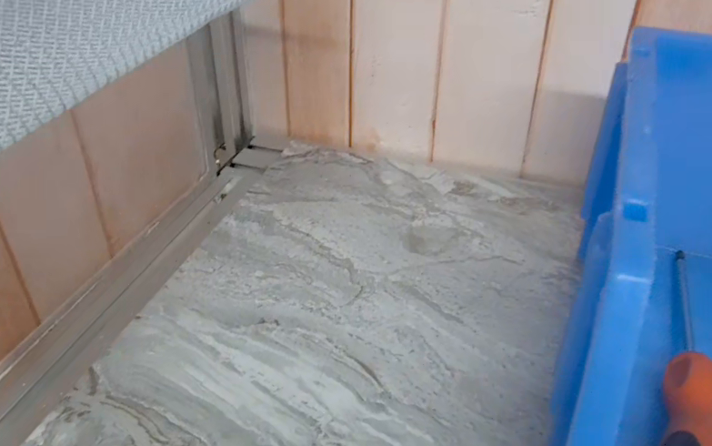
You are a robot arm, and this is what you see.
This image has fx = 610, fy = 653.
the screwdriver at column 704, row 433-the surface at column 313, row 411 closer to camera - the screwdriver at column 704, row 433
how much farther the surface at column 67, row 194 is than the surface at column 351, row 377 - 6.8 cm
the surface at column 313, row 411 → the screwdriver at column 704, row 433 length - 15.8 cm
deeper of the surface at column 387, row 158 and the surface at column 193, row 265 - the surface at column 387, row 158
foreground pick, the surface at column 213, row 339 vs the surface at column 428, row 86 - the surface at column 213, row 339
Euclidean the surface at column 351, row 377–the surface at column 387, row 158 - 20.7 cm
